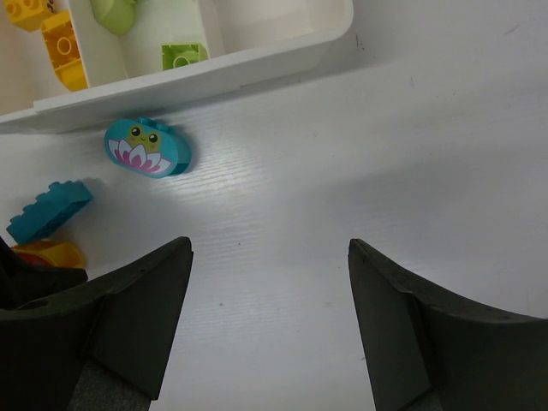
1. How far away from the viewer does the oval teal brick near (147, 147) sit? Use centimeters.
~26.6 cm
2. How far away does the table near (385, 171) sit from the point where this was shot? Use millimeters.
~287 mm
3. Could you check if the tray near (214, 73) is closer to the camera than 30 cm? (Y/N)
Y
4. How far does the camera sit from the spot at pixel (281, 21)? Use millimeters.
~273 mm
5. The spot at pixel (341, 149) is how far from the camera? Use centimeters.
~28.7 cm
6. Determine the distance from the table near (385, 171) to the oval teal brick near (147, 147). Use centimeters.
~19.7 cm
